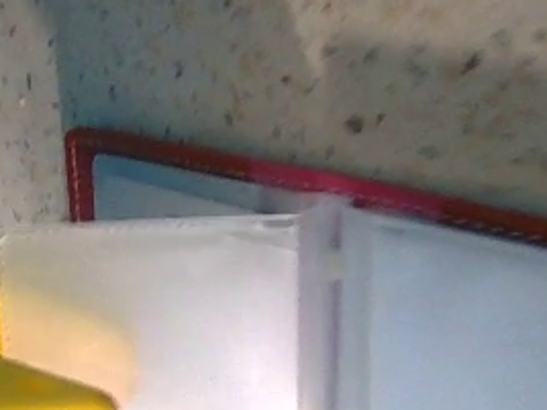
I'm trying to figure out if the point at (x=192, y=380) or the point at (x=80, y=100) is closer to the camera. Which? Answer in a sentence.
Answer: In the comparison between the point at (x=192, y=380) and the point at (x=80, y=100), the closer to the camera is the point at (x=192, y=380).
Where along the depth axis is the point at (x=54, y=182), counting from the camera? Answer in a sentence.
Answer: Seen from the camera, the point at (x=54, y=182) lies at a depth of 21.2 cm.
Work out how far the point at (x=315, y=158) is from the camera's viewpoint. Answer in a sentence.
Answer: The point at (x=315, y=158) has a depth from the camera of 15.3 cm.
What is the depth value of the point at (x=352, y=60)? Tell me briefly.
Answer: The scene depth at the point at (x=352, y=60) is 14.3 cm.
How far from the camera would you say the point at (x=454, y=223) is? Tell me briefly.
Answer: The point at (x=454, y=223) sits 13.4 cm from the camera.
